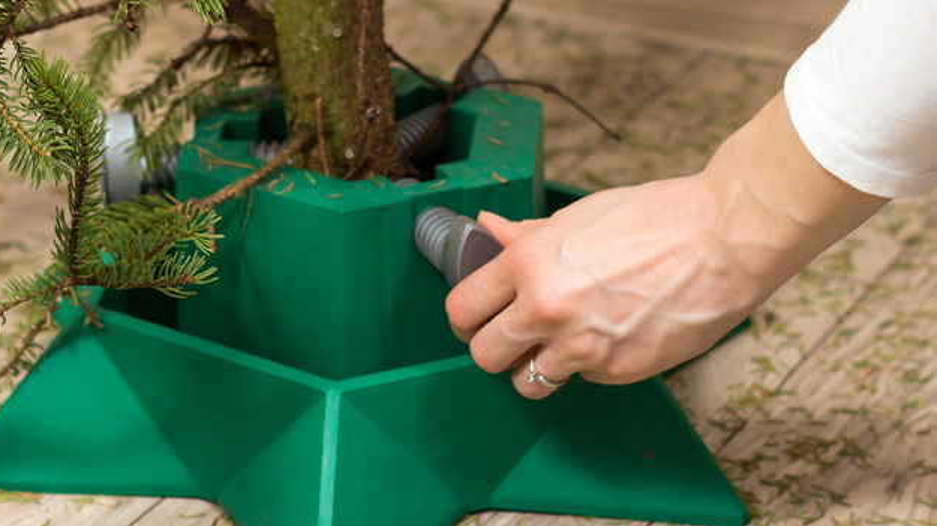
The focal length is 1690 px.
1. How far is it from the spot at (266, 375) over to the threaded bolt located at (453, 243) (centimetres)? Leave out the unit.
12.5
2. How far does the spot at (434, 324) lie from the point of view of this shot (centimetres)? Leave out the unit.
90.3
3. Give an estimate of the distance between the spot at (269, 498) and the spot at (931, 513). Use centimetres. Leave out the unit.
35.5
